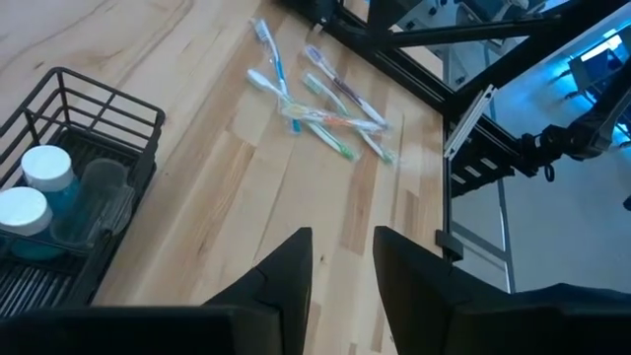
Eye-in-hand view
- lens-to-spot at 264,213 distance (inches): 14.2
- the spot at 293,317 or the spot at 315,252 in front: spot at 293,317
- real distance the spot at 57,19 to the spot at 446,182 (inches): 22.7
